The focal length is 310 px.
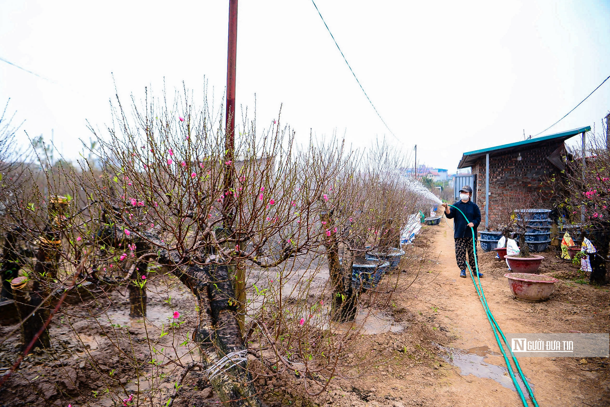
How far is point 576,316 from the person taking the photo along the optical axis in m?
4.65

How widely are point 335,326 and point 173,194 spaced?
10.4 feet

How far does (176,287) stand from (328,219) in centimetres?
560

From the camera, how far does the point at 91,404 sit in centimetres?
328

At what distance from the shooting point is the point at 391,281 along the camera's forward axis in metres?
6.83

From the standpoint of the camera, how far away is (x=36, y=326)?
4.04m

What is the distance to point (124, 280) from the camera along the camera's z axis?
273 centimetres

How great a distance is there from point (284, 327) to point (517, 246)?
8349 mm

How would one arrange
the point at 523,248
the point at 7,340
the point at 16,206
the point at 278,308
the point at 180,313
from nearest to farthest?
the point at 278,308 < the point at 16,206 < the point at 7,340 < the point at 180,313 < the point at 523,248

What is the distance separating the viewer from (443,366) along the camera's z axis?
359cm

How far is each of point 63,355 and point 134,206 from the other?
9.31 feet

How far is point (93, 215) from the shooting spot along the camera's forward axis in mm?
2697

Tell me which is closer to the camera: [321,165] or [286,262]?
[286,262]

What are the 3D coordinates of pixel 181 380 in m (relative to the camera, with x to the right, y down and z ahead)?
(-1.07, 1.53, 2.69)

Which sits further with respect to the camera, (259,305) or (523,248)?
(523,248)

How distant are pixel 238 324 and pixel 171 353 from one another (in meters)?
1.88

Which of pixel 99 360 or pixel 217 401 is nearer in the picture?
pixel 217 401

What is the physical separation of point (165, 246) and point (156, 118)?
133 centimetres

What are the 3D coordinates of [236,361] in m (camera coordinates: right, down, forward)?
(-0.59, 1.38, 2.72)

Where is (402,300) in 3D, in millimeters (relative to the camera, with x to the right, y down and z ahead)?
(1846, 1850, 5910)

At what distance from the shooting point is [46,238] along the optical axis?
3002mm

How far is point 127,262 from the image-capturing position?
569cm

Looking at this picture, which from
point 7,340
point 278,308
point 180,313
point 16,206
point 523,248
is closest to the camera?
point 278,308
